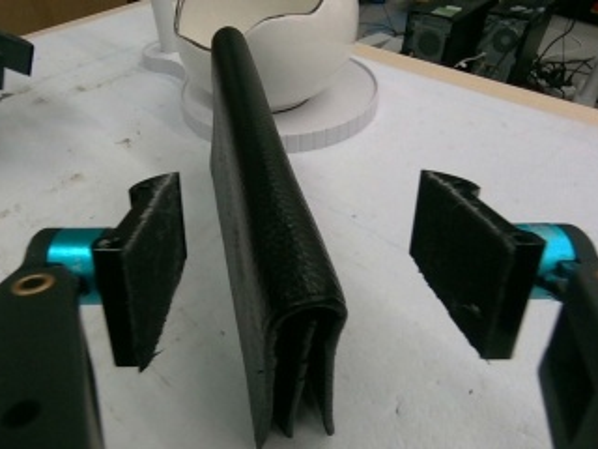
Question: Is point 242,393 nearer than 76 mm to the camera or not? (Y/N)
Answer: N

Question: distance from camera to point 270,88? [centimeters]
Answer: 27.7 cm

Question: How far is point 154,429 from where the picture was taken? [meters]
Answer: 0.157 m

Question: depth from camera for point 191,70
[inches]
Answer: 11.5 in

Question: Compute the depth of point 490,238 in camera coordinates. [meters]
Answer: 0.080 m

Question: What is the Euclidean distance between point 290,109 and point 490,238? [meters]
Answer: 0.256 m

